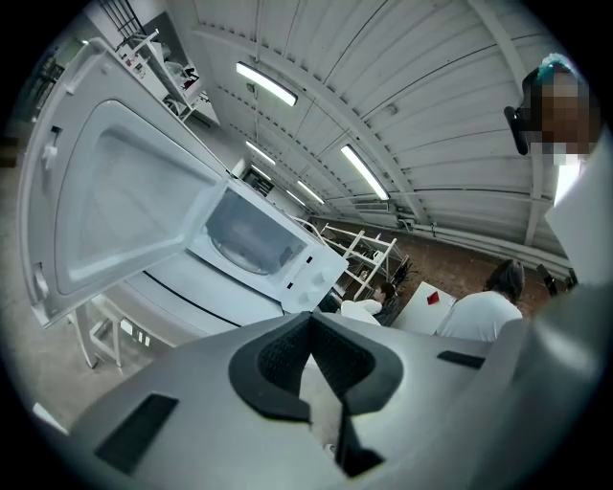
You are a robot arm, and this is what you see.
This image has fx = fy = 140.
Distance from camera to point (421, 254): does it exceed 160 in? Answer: No
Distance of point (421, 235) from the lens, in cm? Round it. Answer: 246 cm
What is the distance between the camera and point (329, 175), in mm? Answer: 3548 mm
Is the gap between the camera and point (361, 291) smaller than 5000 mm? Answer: Yes
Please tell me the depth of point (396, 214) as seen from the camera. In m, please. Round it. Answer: 2.80 m
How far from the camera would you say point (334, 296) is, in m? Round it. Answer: 1.86 m
